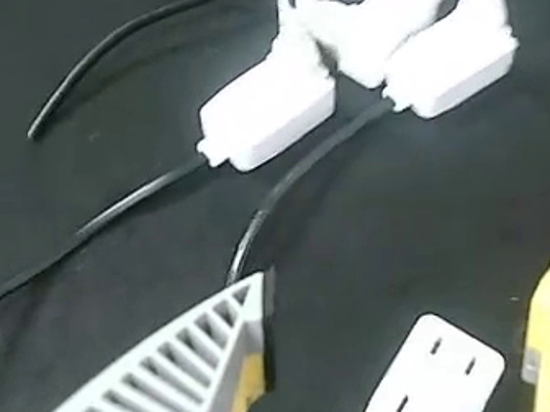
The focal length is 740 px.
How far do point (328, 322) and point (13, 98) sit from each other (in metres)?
0.153

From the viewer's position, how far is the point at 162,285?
0.852 feet

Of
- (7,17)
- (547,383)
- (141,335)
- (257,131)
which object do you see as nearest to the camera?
(547,383)

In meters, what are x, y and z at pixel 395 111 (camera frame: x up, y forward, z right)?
(0.038, 0.295, 0.048)

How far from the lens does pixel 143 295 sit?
258 millimetres

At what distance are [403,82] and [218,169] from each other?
8.0cm

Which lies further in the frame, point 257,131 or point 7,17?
point 7,17

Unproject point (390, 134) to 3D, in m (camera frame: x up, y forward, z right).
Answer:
(0.028, 0.291, 0.046)

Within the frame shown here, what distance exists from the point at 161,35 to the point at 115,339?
0.438ft

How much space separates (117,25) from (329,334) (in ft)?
0.533

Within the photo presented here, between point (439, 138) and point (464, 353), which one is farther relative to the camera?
point (439, 138)

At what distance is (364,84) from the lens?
30.1 cm

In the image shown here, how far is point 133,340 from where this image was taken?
250mm

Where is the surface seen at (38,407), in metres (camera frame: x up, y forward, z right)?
(-0.062, 0.240, -0.073)

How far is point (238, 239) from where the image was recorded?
26.8 centimetres

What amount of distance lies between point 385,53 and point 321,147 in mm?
48

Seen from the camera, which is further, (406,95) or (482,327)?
(406,95)

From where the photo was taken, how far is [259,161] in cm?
28.0

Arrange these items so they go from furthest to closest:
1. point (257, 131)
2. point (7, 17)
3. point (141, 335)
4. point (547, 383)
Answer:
point (7, 17)
point (257, 131)
point (141, 335)
point (547, 383)

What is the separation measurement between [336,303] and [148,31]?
0.145 meters

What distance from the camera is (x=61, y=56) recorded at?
31.0cm

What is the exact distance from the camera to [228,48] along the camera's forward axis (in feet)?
1.023

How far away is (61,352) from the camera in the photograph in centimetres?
24.9
